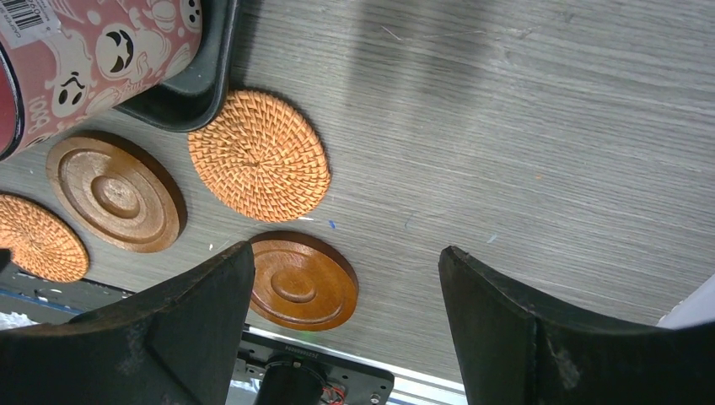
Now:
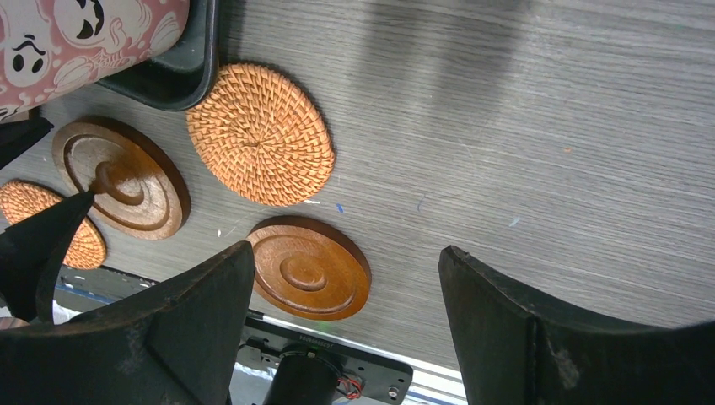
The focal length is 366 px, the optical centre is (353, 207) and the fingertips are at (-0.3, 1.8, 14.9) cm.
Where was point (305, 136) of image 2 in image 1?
[304, 158]
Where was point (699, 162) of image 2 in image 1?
[644, 190]
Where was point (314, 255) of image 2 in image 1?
[306, 269]
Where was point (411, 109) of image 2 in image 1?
[403, 137]
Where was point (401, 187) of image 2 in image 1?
[391, 206]
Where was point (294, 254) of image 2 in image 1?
[286, 267]
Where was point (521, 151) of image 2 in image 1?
[499, 177]
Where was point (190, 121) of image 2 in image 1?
[192, 141]
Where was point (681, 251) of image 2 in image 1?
[632, 265]
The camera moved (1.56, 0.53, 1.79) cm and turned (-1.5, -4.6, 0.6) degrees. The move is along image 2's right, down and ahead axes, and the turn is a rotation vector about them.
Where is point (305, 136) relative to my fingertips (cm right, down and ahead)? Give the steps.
In image 1: (304, 158)
Lens distortion: small
Without the rotation = (304, 158) rotated by (1.5, 4.6, -0.6) degrees = (333, 149)
Parallax in x = 333 - 305 = 28 px
Pixels from centre = 333 - 353 = -20 px
Depth = (focal length * move right - pixels from centre * move ahead) / parallax = (366 * 1.56 - (-20) * 1.79) / 28 = (570.96 - (-35.8)) / 28 = 606.76 / 28 = 21.7 cm
Right of the camera = (x - centre x) * depth / focal length = (305 - 353) * 21.7 / 366 = -2.8 cm
Down from the camera = (y - centre y) * depth / focal length = (136 - 207) * 21.7 / 366 = -4.2 cm
From the fingertips = (right, down, depth) - fingertips = (-2.8, -4.2, 21.7) - (-0.3, 1.8, 14.9) = (-2.5, -6.0, 6.8) cm
Between the fingers? no
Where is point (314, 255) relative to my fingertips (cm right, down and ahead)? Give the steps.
In image 1: (306, 269)
Lens distortion: small
Without the rotation = (306, 269) rotated by (1.5, 4.6, -0.6) degrees = (336, 259)
Parallax in x = 336 - 314 = 22 px
Pixels from centre = 336 - 353 = -17 px
Depth = (focal length * move right - pixels from centre * move ahead) / parallax = (366 * 1.56 - (-17) * 1.79) / 22 = (570.96 - (-30.43)) / 22 = 601.39 / 22 = 27.3 cm
Right of the camera = (x - centre x) * depth / focal length = (314 - 353) * 27.3 / 366 = -2.9 cm
Down from the camera = (y - centre y) * depth / focal length = (255 - 207) * 27.3 / 366 = 3.6 cm
From the fingertips = (right, down, depth) - fingertips = (-2.9, 3.6, 27.3) - (-0.3, 1.8, 14.9) = (-2.6, 1.8, 12.4) cm
Between the fingers? no
